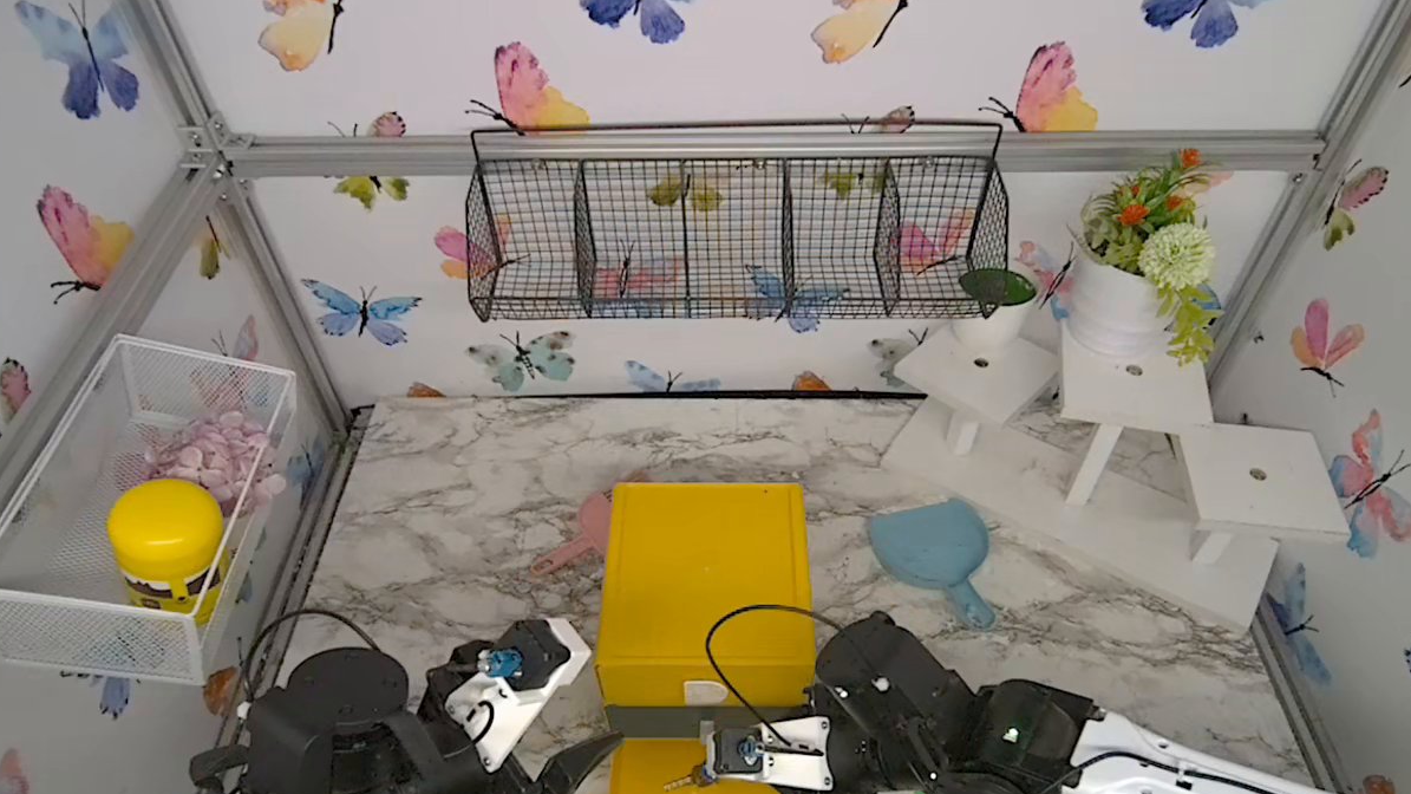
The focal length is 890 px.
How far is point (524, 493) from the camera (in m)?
1.154
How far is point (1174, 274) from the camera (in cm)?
83.8
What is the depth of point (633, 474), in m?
1.170
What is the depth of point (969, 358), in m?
1.072
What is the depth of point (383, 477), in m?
1.176
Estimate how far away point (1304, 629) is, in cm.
103.1
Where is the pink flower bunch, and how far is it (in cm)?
(229, 454), 70.4 cm
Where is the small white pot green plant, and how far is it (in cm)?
(999, 300), 102.8 cm
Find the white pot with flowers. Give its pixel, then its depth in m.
(1141, 280), 0.867 m
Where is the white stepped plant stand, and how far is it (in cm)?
(1248, 487), 95.1 cm
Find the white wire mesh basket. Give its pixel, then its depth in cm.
(128, 551), 64.3 cm
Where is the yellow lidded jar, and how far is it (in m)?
(164, 537), 0.644 m
